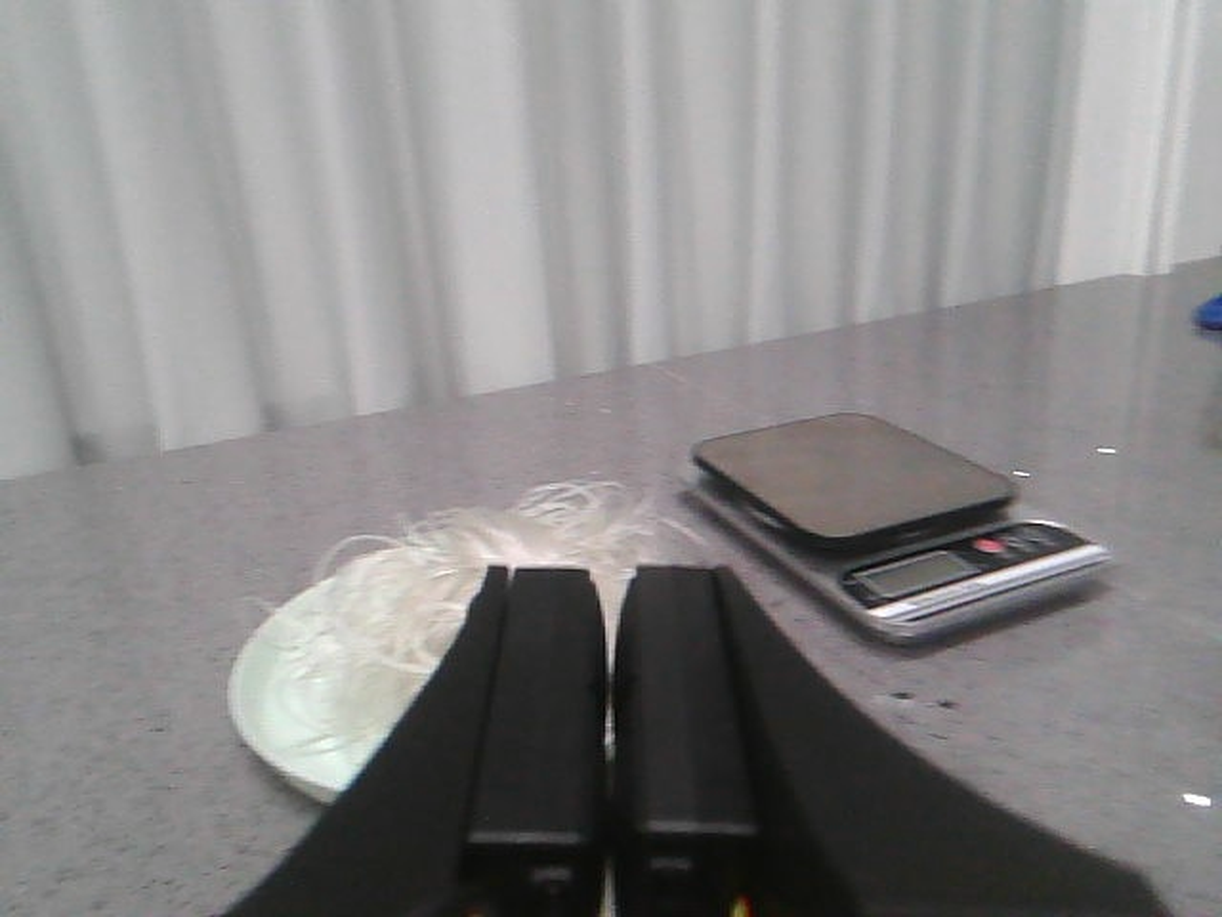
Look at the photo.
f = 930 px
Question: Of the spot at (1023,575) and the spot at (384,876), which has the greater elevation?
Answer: The spot at (384,876)

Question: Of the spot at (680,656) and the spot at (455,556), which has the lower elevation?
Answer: The spot at (455,556)

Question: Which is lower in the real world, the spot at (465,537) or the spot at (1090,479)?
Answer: The spot at (1090,479)

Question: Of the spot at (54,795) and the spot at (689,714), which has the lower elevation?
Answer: The spot at (54,795)

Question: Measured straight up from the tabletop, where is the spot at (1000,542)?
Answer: 0.022 m

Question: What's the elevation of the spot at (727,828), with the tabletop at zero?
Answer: 0.189 m

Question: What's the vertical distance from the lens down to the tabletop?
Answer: 0.246 m

